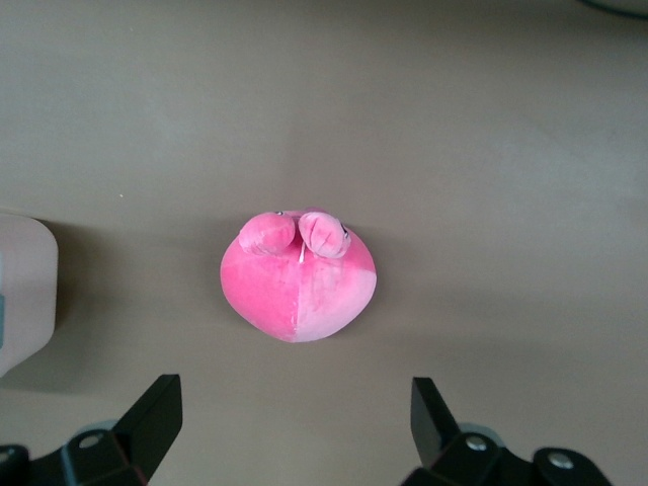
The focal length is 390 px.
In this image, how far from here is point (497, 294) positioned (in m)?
0.55

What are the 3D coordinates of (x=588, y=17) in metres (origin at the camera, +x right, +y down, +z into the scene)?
(0.339, -0.293, 0.502)

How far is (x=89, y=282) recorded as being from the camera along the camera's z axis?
21.77 inches

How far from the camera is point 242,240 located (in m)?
0.38

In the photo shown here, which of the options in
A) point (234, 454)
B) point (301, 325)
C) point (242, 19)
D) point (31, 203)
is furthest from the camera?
point (234, 454)

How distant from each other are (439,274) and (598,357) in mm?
266

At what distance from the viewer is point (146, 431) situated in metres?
0.12

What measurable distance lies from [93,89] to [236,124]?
0.20m

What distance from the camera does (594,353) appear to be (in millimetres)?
561

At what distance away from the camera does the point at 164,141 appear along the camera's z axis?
1.726 feet

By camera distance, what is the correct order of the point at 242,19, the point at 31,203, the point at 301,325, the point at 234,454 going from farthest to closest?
1. the point at 234,454
2. the point at 31,203
3. the point at 242,19
4. the point at 301,325

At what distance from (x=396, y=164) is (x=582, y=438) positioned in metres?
0.49

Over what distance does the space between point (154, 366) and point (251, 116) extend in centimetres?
38.2

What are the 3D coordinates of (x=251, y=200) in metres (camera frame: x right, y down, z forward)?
(-0.102, -0.060, 0.536)

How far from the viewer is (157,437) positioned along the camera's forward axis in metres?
0.13

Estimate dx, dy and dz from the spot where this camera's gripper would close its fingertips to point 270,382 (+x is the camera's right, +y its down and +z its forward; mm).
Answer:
(-70, 141, 407)

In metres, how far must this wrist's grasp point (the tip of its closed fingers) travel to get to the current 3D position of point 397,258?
0.40

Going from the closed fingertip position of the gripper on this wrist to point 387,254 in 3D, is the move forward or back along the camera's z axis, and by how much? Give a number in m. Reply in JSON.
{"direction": "forward", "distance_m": 0.381}

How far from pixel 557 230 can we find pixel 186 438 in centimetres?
61.5

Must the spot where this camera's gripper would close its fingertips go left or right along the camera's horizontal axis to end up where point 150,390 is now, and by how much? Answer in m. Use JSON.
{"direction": "left", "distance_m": 0.057}

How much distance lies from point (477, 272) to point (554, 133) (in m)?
0.21

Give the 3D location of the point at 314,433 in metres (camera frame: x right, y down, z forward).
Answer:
(-0.018, 0.282, 0.580)

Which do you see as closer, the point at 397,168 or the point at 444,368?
the point at 397,168

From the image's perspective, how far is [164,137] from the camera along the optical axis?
20.69 inches

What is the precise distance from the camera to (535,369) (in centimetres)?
56.4

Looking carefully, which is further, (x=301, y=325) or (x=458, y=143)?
(x=458, y=143)

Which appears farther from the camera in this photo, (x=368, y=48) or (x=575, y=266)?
(x=575, y=266)
